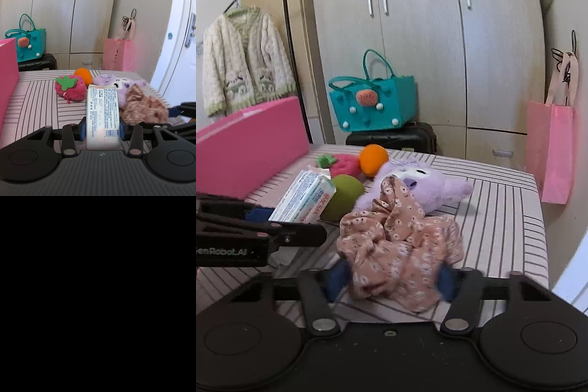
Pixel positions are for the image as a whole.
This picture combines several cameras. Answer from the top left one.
[request] How far does the strawberry at column 70, row 88 lie from the point of view of this shot? No need to be exact.
[reply] 20 cm.
[request] Identify whichever of the tissue pack at column 102, row 114 and point column 46, row 13 lies farther from the camera.
[reply] Point column 46, row 13, it's more distant.
[request] Which one's further back, the orange ball at column 83, row 75 or the striped table at column 36, row 102?
[reply] The orange ball is farther.
[request] the depth at point column 63, row 47? No need to be exact.
[reply] About 86 cm from the camera.
[request] What's the camera's distance to point column 64, row 12? No need to be exact.
[reply] Roughly 68 cm from the viewpoint.
[request] Compute the depth of point column 49, row 83 in camera coordinates. No need to be exact.
[reply] It's roughly 25 cm from the lens.
[request] Estimate the distance between the camera and point column 71, row 25. No need to be exact.
[reply] Around 77 cm.
